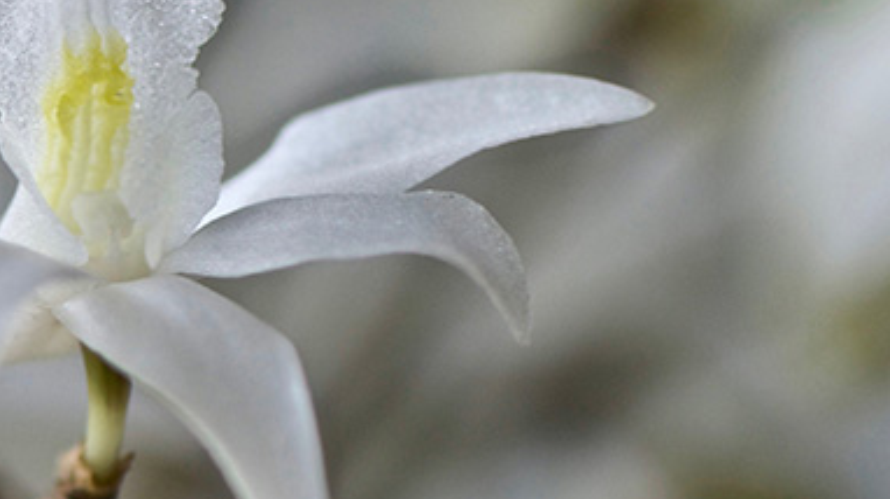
**Question:** Give me the range from the camera to the white orchid flower seen at (159,206). No need to be exact. Answer in a sentence.
**Answer:** From the viewpoint of this photo, the white orchid flower seen at (159,206) is 13 centimetres away.

